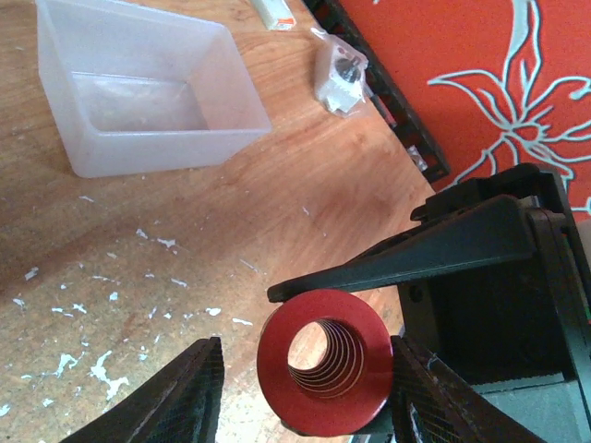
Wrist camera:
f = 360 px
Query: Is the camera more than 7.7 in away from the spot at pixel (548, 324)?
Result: no
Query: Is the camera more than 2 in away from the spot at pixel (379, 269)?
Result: yes
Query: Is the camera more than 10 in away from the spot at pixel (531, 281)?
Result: no
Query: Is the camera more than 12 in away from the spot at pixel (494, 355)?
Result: no
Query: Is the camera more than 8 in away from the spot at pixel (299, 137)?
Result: yes
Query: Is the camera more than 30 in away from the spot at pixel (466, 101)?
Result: no
